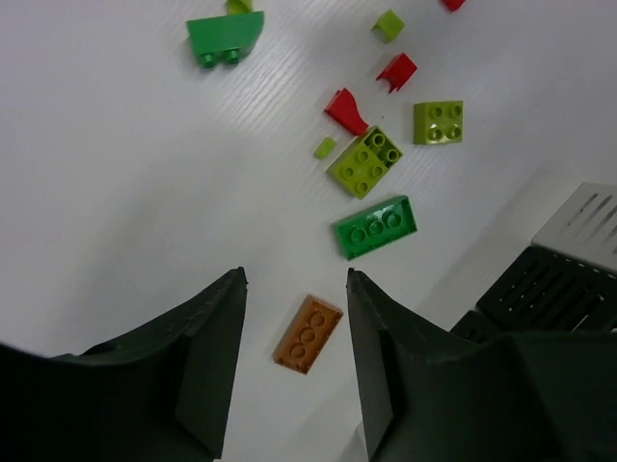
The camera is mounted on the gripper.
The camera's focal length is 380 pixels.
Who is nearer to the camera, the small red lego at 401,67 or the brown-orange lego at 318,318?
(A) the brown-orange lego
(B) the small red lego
B

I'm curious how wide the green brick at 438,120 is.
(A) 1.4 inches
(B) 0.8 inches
A

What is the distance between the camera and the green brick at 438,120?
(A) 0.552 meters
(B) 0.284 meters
B

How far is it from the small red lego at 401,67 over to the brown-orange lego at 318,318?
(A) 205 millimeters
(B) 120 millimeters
A

